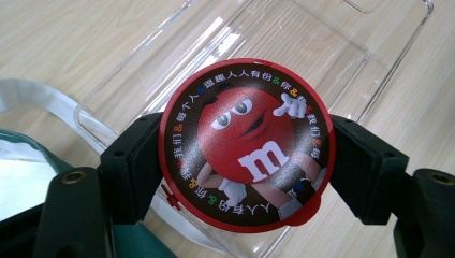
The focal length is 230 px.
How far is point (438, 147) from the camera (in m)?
0.249
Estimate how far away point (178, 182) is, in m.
0.073
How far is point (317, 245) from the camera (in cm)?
21.7
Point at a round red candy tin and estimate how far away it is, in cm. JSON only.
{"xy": [247, 138], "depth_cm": 7.4}
